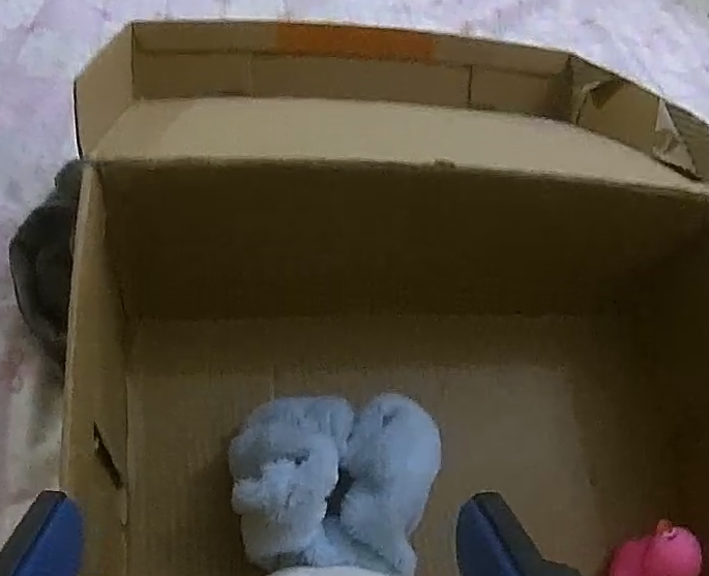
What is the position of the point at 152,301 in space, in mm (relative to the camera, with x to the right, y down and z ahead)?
(-87, 5, 268)

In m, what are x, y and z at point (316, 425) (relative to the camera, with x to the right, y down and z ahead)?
(-0.014, 0.052, 0.236)

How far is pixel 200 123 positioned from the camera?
267 millimetres

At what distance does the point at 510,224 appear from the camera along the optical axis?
0.26 metres

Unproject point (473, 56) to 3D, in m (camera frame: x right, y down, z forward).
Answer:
(0.080, -0.150, 0.391)

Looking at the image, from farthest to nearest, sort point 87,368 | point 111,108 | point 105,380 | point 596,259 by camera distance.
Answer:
point 596,259
point 111,108
point 105,380
point 87,368

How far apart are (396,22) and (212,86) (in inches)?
12.70

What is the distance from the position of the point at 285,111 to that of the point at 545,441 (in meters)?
0.20

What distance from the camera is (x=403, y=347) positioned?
0.992 ft

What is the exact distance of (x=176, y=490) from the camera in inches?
9.59

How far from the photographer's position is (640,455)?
29.7cm

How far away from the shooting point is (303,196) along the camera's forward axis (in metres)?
0.23

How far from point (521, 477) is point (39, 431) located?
22.4 centimetres

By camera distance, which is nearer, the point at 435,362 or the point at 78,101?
the point at 78,101

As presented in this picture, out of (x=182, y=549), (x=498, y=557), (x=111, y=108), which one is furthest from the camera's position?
(x=111, y=108)

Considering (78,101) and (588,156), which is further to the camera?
(588,156)

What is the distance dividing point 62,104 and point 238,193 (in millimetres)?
284

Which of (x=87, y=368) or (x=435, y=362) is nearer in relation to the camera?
(x=87, y=368)

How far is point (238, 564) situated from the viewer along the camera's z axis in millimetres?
231

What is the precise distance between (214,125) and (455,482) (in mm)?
187

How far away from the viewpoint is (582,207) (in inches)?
10.08

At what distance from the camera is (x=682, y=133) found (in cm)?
30.8

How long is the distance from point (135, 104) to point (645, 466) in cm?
33.2
